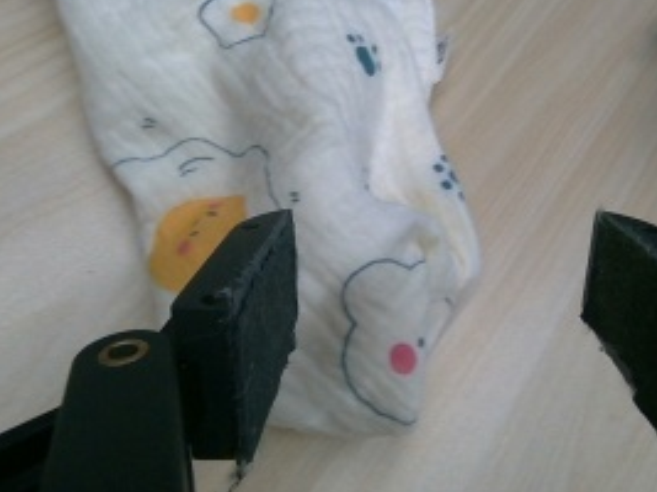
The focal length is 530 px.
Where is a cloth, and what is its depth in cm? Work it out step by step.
Pixel: (252, 33)
Opposite edges: (131, 194), (433, 134)
Apparent size = sqrt((433 - 131)**2 + (194 - 134)**2) = 308 px
Actual size ~ 10.3 cm
Distance from the camera = focal length * actual size / apparent size = 530 * 10.3 / 308 = 17.7 cm
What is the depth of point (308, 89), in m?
0.16
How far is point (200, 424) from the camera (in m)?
0.07
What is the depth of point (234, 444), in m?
0.07
